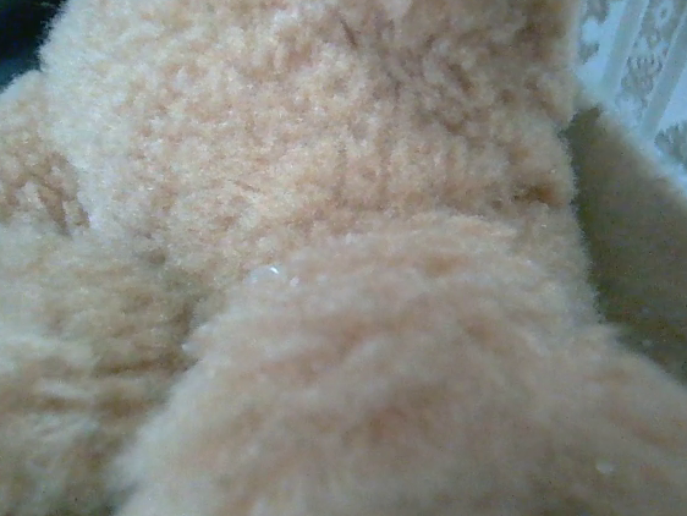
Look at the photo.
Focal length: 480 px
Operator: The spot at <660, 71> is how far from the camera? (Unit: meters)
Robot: It's roughly 0.46 m from the lens.
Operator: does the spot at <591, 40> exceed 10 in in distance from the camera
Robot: Yes.
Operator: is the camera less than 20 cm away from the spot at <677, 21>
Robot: No.
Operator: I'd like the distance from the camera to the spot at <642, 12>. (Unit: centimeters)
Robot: Approximately 44 cm.
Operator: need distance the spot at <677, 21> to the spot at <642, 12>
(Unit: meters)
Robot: The distance is about 0.03 m.
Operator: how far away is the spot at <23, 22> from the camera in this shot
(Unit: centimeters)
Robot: 13 cm or so.
